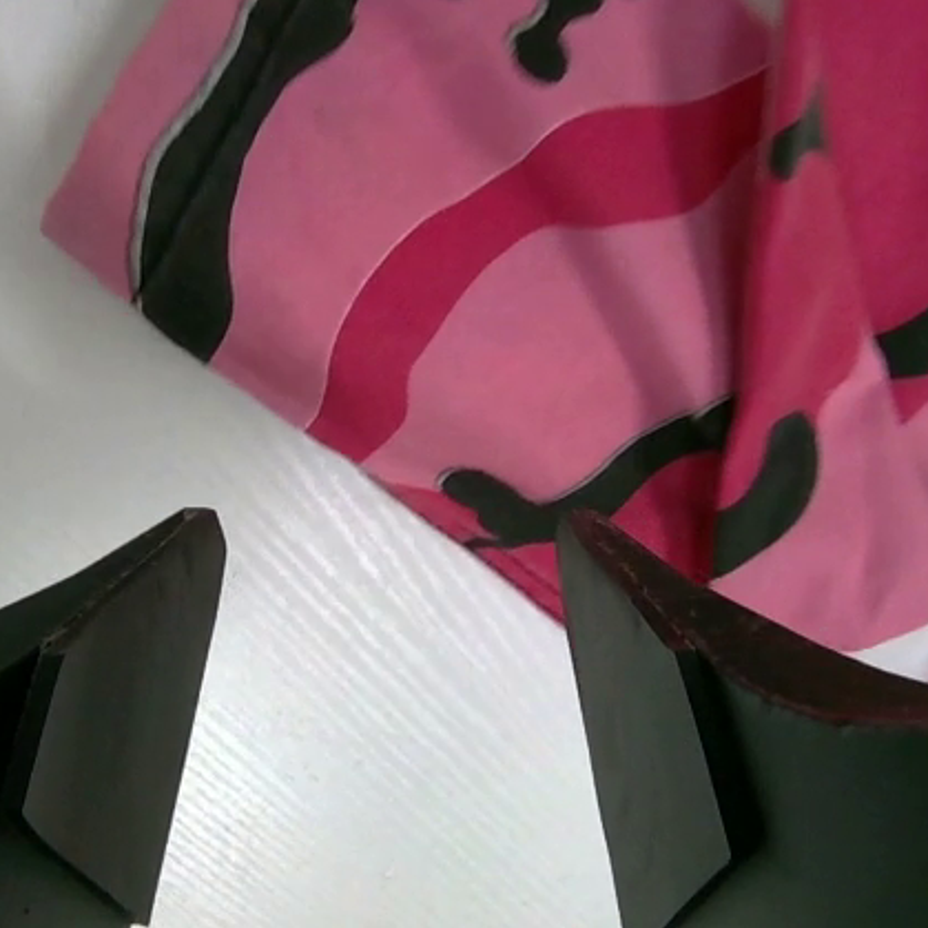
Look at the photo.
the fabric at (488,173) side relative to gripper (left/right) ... Right.
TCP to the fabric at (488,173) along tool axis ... 9.4cm.
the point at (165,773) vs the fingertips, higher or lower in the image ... Lower.
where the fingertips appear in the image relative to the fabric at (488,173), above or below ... Below.
